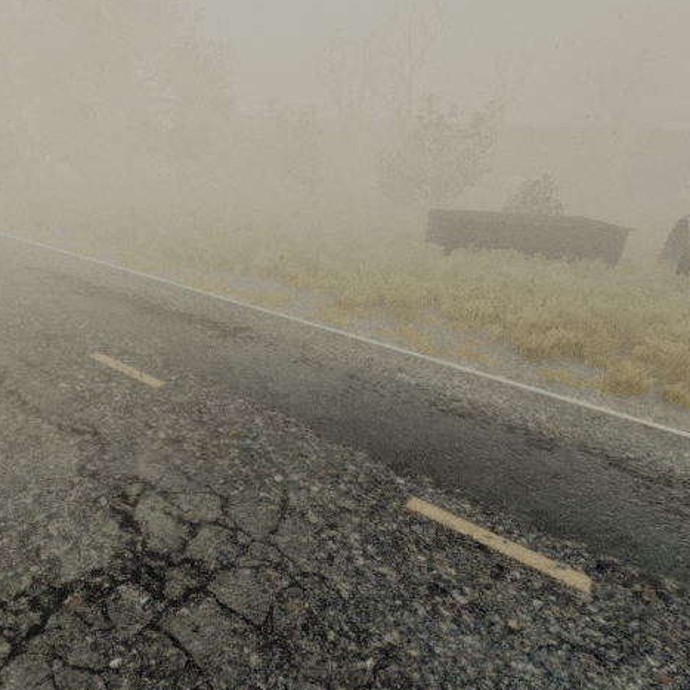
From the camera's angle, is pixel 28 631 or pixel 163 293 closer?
pixel 28 631

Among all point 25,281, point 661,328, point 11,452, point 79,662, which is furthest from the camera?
point 661,328

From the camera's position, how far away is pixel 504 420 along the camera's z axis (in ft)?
20.1

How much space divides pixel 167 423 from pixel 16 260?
8.92m

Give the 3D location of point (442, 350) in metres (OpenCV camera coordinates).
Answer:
(1.63, 0.12, 8.30)

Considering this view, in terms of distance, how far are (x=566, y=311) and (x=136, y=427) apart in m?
8.61

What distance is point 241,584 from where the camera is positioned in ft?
11.1

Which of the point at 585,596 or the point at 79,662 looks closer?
the point at 79,662

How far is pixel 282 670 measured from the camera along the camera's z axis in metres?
2.86

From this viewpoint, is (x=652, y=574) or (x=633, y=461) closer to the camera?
(x=652, y=574)

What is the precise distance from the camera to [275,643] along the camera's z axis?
301 centimetres

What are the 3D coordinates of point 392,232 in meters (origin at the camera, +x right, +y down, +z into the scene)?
(1.73, -4.30, 18.73)

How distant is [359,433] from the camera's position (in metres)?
5.42

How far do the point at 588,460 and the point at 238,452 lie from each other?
386 centimetres

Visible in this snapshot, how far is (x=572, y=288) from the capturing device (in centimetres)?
1208

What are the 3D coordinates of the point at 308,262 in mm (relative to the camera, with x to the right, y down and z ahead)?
(-1054, -2225, 12906)

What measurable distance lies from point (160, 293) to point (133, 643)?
25.9ft

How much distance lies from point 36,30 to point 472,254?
1045 inches

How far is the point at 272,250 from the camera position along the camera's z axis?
48.7ft

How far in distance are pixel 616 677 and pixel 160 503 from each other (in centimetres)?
358

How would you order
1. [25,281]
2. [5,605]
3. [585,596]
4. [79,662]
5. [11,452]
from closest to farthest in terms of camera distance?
1. [79,662]
2. [5,605]
3. [585,596]
4. [11,452]
5. [25,281]

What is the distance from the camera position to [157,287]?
33.3 feet

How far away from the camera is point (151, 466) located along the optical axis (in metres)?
4.48
